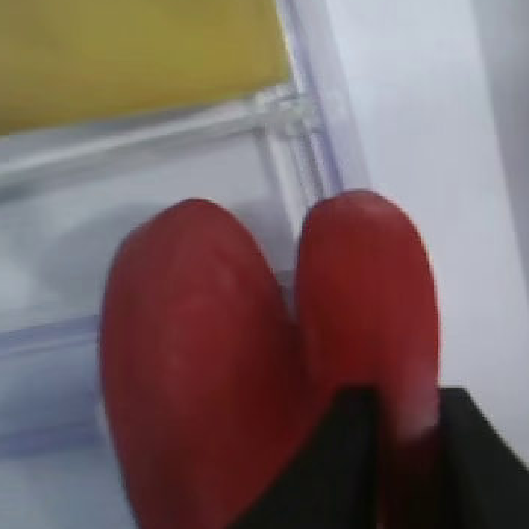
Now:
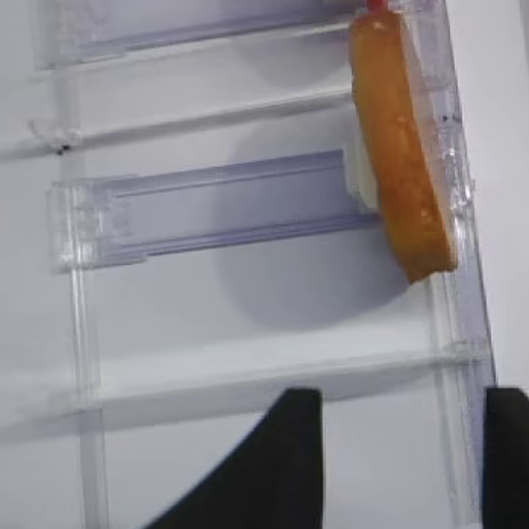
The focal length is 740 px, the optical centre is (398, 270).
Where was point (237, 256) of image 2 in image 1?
out of view
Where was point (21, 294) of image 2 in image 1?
out of view
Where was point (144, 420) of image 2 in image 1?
out of view
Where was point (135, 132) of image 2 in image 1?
out of view
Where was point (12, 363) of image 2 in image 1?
out of view
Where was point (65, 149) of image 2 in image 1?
out of view
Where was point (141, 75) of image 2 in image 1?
out of view
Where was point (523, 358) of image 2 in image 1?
out of view
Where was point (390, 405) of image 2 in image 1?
out of view
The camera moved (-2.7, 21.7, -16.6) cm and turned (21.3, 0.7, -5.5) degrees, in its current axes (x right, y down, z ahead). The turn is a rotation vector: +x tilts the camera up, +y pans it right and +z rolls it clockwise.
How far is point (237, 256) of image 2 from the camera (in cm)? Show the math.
Match in image 1: out of view, so can't triangulate
Depth ≈ 33.0 cm
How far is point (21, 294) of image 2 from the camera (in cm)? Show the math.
Match in image 1: out of view, so can't triangulate
Depth ≈ 33.8 cm
